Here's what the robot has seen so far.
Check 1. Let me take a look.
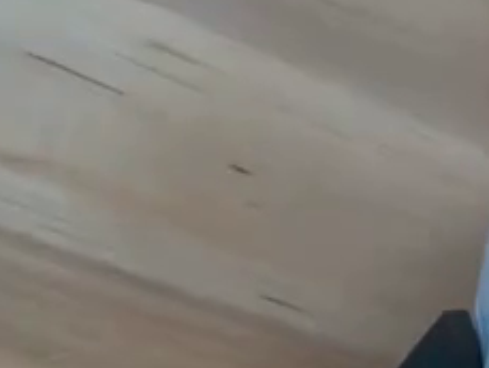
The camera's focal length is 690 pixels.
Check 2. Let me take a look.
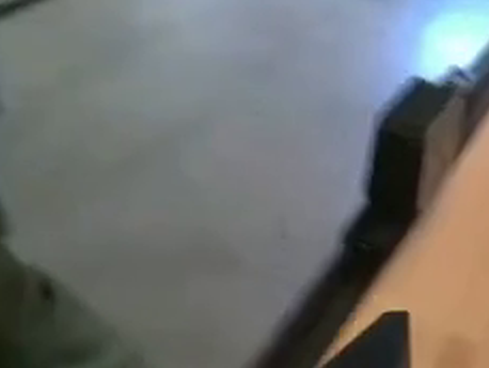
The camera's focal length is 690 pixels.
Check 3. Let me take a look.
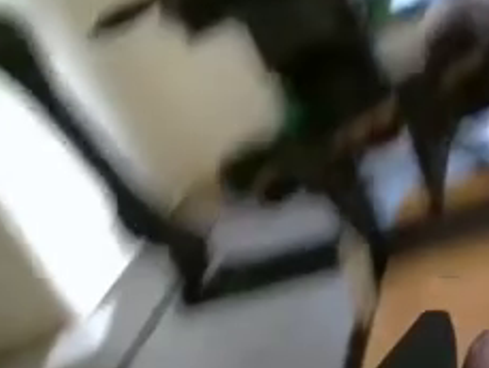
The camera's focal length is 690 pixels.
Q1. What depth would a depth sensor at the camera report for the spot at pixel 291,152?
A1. 433 mm

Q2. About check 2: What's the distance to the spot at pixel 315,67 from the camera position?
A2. 2145 mm

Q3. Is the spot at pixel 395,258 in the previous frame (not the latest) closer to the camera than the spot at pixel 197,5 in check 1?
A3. No

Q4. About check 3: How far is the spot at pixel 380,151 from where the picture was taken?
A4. 421 mm

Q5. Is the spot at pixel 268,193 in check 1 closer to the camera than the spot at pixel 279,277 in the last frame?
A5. Yes

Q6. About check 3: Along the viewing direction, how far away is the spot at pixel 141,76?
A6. 4066 mm

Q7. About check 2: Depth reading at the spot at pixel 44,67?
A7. 2076 mm

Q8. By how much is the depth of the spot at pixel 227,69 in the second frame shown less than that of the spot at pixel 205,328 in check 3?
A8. 770 mm

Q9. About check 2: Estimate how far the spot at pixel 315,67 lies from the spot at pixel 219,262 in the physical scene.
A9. 855 mm

